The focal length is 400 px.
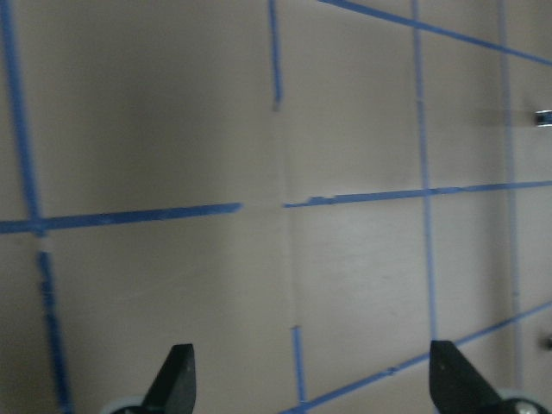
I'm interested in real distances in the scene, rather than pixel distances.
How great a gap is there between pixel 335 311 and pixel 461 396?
383mm

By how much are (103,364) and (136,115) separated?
8.81 inches

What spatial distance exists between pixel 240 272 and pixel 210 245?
0.05 metres

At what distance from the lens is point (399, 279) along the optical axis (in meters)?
0.56

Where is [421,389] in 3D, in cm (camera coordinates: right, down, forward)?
(21.1, 26.7, 59.1)

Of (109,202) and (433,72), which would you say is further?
(433,72)

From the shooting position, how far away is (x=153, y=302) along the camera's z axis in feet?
1.23

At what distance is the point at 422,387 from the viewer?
23.38 inches

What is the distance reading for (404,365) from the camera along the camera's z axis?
0.57m

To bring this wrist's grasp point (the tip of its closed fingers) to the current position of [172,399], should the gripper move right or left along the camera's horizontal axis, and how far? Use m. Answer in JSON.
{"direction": "left", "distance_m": 0.044}

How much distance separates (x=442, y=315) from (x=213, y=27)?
1.685ft

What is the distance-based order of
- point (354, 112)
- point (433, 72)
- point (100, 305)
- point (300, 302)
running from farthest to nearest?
point (433, 72)
point (354, 112)
point (300, 302)
point (100, 305)

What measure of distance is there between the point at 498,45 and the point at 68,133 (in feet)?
2.23

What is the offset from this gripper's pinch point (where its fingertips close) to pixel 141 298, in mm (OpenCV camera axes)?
(-139, 26, 209)

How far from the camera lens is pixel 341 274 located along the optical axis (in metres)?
0.50

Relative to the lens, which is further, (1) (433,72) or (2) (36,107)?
(1) (433,72)

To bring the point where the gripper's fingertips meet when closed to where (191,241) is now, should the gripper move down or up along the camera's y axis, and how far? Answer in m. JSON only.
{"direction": "up", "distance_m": 0.026}

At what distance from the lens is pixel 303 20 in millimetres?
455

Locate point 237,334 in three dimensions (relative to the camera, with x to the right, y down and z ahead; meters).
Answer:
(-0.043, 0.133, 0.424)

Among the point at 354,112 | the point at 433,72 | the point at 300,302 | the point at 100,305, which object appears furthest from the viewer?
the point at 433,72

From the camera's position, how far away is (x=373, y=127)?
0.52 metres

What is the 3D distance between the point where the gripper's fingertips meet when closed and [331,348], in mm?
358

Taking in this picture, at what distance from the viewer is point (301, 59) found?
45.7 centimetres

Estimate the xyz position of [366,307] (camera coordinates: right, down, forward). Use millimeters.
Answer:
(116, 130, 525)

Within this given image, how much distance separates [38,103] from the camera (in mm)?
319

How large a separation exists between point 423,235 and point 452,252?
0.08m

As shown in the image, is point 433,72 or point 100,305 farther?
point 433,72
